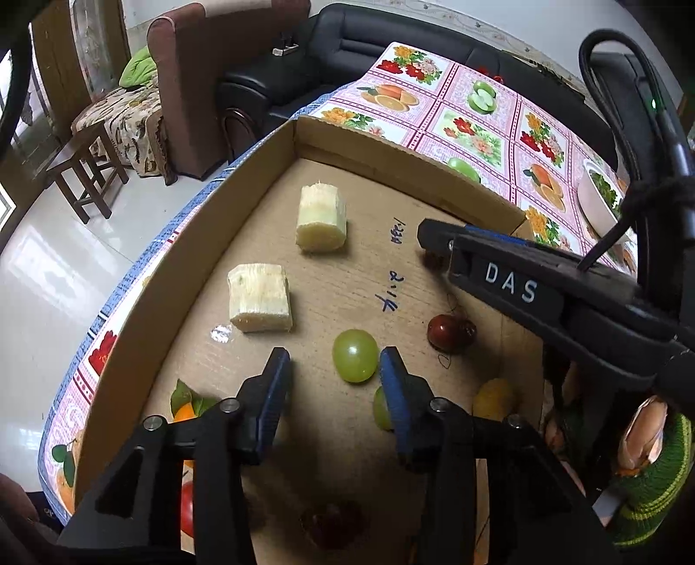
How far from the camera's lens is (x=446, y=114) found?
0.945 feet

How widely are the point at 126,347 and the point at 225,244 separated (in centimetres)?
8.6

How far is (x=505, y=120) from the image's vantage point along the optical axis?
29.3 cm

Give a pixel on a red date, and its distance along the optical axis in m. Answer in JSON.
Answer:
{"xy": [448, 333], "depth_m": 0.135}

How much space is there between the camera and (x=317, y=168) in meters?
0.200

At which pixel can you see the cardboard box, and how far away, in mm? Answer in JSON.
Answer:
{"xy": [183, 278], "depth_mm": 127}

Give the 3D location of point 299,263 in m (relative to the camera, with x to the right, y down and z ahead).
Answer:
(-0.021, -0.013, 0.159)

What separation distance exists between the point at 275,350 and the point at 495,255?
0.097 metres

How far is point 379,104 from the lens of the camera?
0.270 meters

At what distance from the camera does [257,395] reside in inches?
3.32

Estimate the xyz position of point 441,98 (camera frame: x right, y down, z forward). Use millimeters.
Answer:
(157, -273, 299)

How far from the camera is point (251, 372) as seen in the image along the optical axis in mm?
127

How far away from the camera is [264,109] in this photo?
2.992 ft

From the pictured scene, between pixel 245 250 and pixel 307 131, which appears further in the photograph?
pixel 307 131

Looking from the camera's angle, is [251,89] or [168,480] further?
[251,89]

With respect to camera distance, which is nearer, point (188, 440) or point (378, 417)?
point (188, 440)

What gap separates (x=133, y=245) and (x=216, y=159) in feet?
2.030

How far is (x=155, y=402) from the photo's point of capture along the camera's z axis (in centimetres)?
11.0

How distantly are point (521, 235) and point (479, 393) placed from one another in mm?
130
